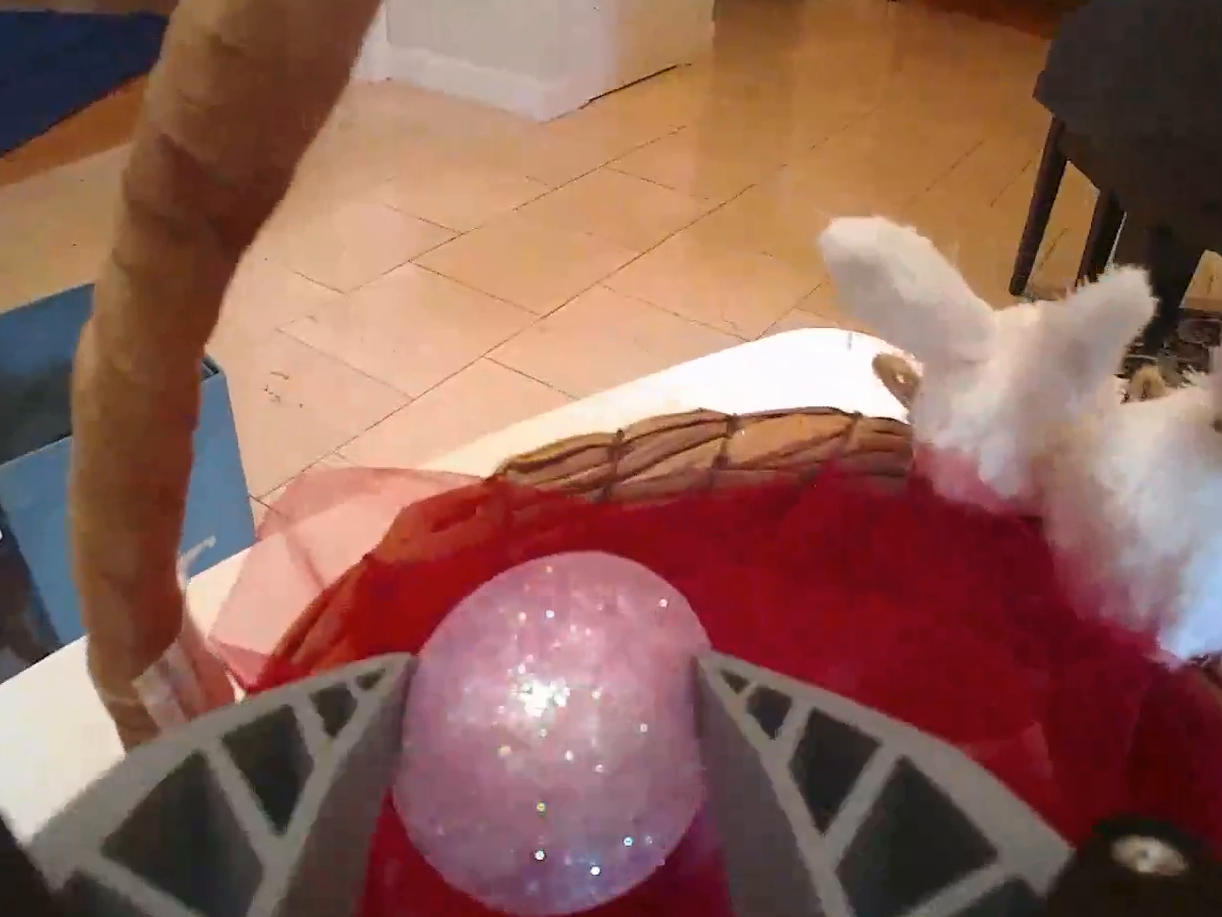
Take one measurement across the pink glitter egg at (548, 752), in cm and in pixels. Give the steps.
Real span ≈ 4.6 cm
Opposite edges: (544, 916), (554, 555)
Span in pixels = √((554 - 544)² + (916 - 555)²) = 361 px
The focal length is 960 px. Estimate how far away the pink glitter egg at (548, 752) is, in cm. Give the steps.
Distance = focal length × real span / span in pixels = 960 × 4.6 / 361 = 12.2 cm
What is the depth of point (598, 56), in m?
3.154
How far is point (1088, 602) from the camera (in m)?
0.197
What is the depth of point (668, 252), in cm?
235.5
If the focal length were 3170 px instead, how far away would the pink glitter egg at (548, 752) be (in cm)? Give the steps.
Distance = focal length × real span / span in pixels = 3170 × 4.6 / 361 = 40.4 cm
